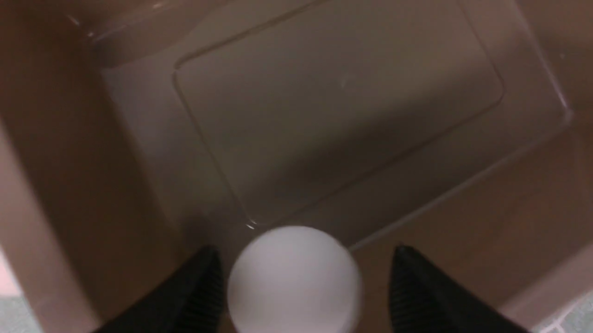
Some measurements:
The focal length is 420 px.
Prompt: Give an estimate of the distance between the spot at 517,302 and the spot at 545,221. Use millimeters. No need to be exact. Just the number.
Response: 57

Prompt: The spot at 545,221 closer than the spot at 270,120?
Response: yes

Prompt: Who is nearer to the camera, the spot at 401,38 or the spot at 517,302?
Response: spot at 517,302

Prompt: Please tell me the depth of the spot at 458,79 as seen from the camera. Use millimeters. No need to be exact. Just the number.
Response: 256

Prompt: The spot at 557,110 is how far from the camera, in millimeters? No need to be exact. Just the number.
Response: 271

Prompt: How far is the spot at 417,32 from where the picture was taken, in millimeters? No need to be exact. Just the number.
Response: 254

